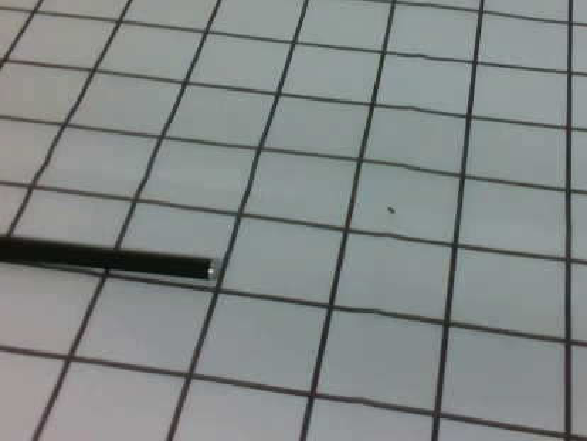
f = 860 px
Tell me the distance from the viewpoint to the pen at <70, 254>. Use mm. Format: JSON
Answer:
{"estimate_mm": 414}
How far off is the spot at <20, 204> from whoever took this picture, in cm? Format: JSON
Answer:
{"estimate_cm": 43.7}
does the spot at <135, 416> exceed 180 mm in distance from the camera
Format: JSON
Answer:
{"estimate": true}
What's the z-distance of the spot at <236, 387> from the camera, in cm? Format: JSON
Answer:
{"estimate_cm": 38.6}
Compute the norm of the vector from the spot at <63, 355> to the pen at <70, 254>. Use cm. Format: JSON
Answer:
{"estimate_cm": 5.2}
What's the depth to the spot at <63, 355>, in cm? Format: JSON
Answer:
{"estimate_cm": 38.5}
